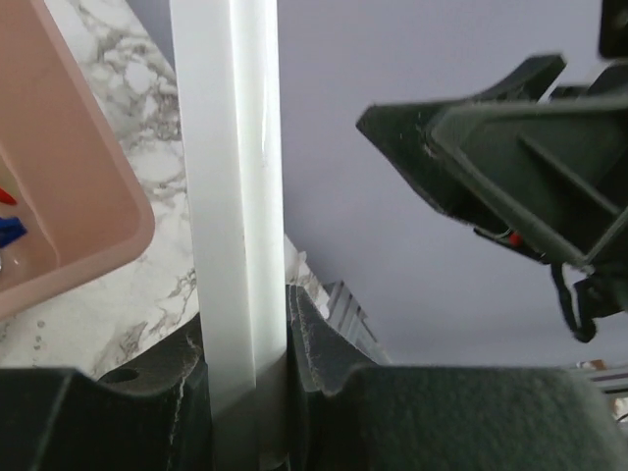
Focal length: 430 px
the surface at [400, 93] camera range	55.2 cm
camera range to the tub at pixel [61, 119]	29.1 cm
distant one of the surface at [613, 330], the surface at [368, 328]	the surface at [368, 328]
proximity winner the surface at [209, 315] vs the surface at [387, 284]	the surface at [209, 315]
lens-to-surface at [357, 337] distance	74.1 cm
